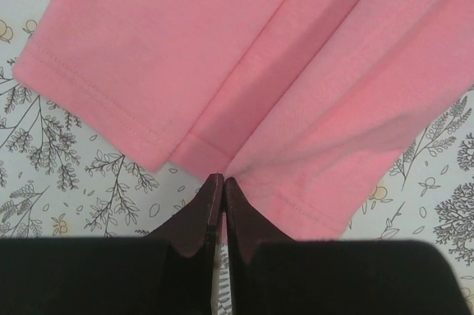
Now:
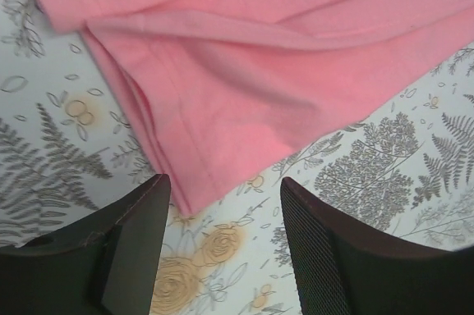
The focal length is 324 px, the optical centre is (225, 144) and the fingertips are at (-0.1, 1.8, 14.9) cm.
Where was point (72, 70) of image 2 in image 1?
[179, 184]
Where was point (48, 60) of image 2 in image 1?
[162, 186]
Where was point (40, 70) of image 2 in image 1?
[162, 194]
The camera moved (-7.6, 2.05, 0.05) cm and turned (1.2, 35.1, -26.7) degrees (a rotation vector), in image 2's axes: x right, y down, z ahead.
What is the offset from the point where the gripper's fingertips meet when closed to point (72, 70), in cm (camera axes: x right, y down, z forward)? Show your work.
Match in image 1: (179, 184)
Lens distortion: small
Corrected for the turn = (179, 184) rotated by (-1.2, -35.1, 26.7) degrees = (-93, 114)
Shift in x = -93 − 72 = -165 px
Pixels from centre = -93 − 225 = -318 px
Depth = (focal length × move right − pixels from centre × move ahead) / shift = (324 × (-7.6) − (-318) × 0.05) / (-165) = (-2462.4 − (-15.9)) / (-165) = -2446.5 / (-165) = 14.8 cm
Right of the camera = (x − centre x) × depth / focal length = (72 − 225) × 14.8 / 324 = -7.0 cm
Down from the camera = (y − centre y) × depth / focal length = (70 − 144) × 14.8 / 324 = -3.4 cm
From the fingertips = (right, down, depth) − fingertips = (-7.0, -3.4, 14.8) − (-0.1, 1.8, 14.9) = (-6.9, -5.2, -0.1) cm
Would closing now pinch that exact spot? no
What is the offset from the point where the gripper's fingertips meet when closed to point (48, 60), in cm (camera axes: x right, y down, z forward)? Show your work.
Match in image 1: (162, 186)
Lens distortion: small
Corrected for the turn = (162, 186) rotated by (-1.2, -35.1, 26.7) degrees = (-126, 105)
Shift in x = -126 − 48 = -174 px
Pixels from centre = -126 − 225 = -351 px
Depth = (focal length × move right − pixels from centre × move ahead) / shift = (324 × (-7.6) − (-351) × 0.05) / (-174) = (-2462.4 − (-17.55)) / (-174) = -2444.85 / (-174) = 14.1 cm
Right of the camera ≈ -7.9 cm
Down from the camera ≈ -3.7 cm
From the fingertips = (right, down, depth) − fingertips = (-7.9, -3.7, 14.1) − (-0.1, 1.8, 14.9) = (-7.8, -5.5, -0.8) cm
Would closing now pinch that exact spot? no
